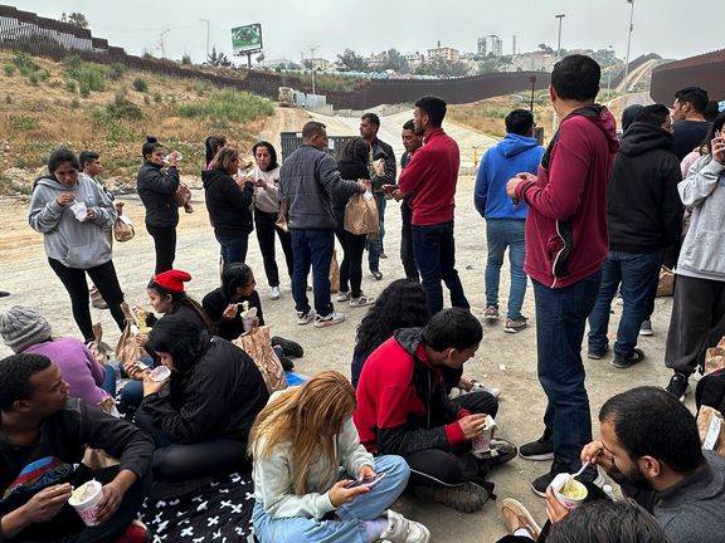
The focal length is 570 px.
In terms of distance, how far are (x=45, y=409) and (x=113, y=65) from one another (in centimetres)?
4163

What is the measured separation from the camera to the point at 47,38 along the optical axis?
3840 centimetres

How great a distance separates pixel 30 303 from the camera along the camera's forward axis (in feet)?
23.0

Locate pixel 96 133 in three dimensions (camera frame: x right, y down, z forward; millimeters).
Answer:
(-11183, -5789, 24124)

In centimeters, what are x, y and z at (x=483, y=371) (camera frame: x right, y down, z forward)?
(97, 80, 460)

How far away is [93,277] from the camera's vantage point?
16.8ft

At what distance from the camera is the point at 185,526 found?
3074 millimetres

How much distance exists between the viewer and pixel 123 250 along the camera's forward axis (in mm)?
10000

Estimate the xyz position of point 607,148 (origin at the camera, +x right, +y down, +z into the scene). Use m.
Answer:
(1.17, -0.59, 2.75)

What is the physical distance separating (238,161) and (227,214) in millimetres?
585

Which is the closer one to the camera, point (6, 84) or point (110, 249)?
point (110, 249)

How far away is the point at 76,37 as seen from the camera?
40435 millimetres

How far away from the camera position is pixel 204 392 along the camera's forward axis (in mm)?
3102

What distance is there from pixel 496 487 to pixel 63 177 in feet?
13.7

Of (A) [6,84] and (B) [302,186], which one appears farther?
(A) [6,84]

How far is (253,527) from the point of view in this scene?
109 inches

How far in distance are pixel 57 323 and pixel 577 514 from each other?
620cm

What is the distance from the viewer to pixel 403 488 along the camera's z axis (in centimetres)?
283

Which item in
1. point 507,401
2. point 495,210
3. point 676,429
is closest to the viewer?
point 676,429

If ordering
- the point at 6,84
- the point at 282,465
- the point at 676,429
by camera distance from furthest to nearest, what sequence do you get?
the point at 6,84, the point at 282,465, the point at 676,429

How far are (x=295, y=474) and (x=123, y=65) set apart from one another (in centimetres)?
4369

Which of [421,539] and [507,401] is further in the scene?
[507,401]

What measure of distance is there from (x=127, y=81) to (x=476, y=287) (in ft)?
125
